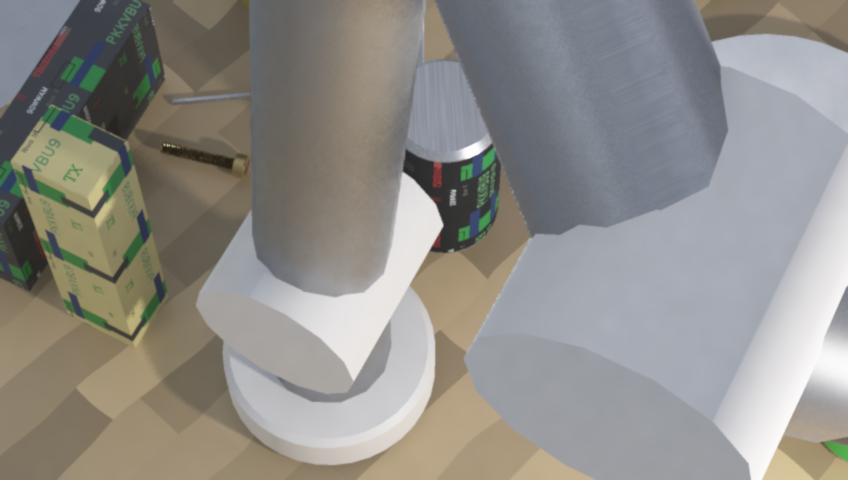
camera-to-can seen at [452, 155] distance (cm) = 110.9
camera-to-box seen at [92, 224] distance (cm) = 104.6
camera-to-bolt seen at [209, 158] distance (cm) = 123.3
camera-to-spot at pixel [144, 173] distance (cm) = 124.0
